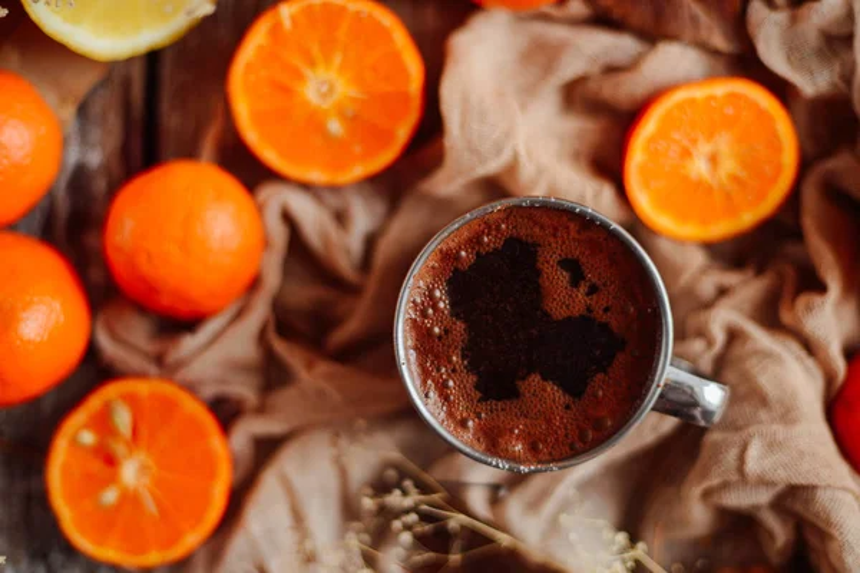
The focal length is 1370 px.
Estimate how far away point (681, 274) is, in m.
0.480
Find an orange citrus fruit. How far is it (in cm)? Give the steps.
Position in the image: (139, 473)
Endpoints: (108, 562), (169, 383)
Size in the image = √((169 − 108)² + (562 − 383)²) = 189 px
Real size ≈ 6.6 cm
Depth = focal length × real size ÷ size in the image = 1370 × 6.6 ÷ 189 = 47.8 cm
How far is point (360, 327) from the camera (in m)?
0.493
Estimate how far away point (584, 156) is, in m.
0.485
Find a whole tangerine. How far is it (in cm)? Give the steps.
Position in the image: (184, 239)
Endpoints: (105, 241), (264, 238)
Size in the image = √((264 − 105)² + (241 − 238)²) = 159 px
Real size ≈ 5.4 cm
Depth = focal length × real size ÷ size in the image = 1370 × 5.4 ÷ 159 = 46.5 cm
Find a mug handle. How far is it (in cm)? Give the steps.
Position in the image: (691, 396)
Endpoints: (664, 383), (723, 411)
Size in the image = √((723 − 664)² + (411 − 383)²) = 65 px
Real size ≈ 2.1 cm
Depth = focal length × real size ÷ size in the image = 1370 × 2.1 ÷ 65 = 44.3 cm
